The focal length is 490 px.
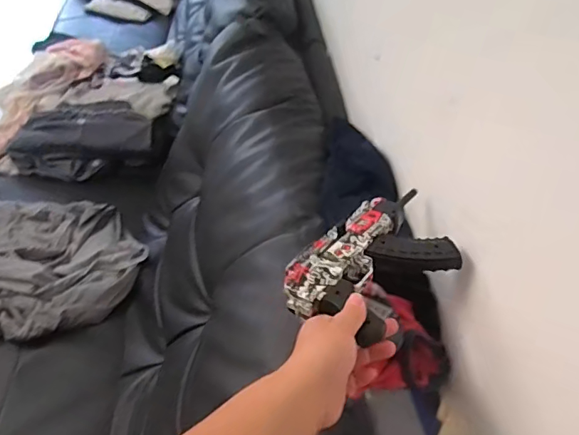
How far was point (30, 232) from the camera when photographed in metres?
1.297

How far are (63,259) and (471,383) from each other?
106.5 centimetres

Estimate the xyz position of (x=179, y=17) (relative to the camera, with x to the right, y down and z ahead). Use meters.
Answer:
(-0.503, -0.915, 2.212)

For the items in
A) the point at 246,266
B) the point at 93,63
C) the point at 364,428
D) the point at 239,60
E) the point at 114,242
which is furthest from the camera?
the point at 93,63

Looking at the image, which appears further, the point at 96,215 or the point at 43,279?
the point at 96,215

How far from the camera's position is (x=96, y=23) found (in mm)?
2445

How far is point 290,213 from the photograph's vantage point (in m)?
0.739

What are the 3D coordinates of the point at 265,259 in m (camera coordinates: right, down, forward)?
(-0.036, 0.064, 0.729)

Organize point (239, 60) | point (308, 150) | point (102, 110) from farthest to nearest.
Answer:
1. point (102, 110)
2. point (239, 60)
3. point (308, 150)

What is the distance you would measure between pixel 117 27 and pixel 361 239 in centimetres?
232.7

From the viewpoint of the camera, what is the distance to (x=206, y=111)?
1.073 metres

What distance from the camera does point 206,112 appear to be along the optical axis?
107.3 centimetres

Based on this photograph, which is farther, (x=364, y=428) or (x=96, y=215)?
(x=96, y=215)

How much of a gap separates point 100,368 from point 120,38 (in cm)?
183.3

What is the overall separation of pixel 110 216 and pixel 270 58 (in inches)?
25.69

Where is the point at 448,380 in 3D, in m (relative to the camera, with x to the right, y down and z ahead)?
(0.192, 0.197, 0.592)

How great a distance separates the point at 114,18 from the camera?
2.513m

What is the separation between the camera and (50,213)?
1324 mm

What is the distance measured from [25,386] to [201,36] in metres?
1.219

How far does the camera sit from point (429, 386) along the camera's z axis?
0.584 meters

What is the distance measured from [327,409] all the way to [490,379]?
20.3 cm

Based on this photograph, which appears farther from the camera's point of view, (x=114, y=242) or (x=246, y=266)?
(x=114, y=242)

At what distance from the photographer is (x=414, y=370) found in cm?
58.3
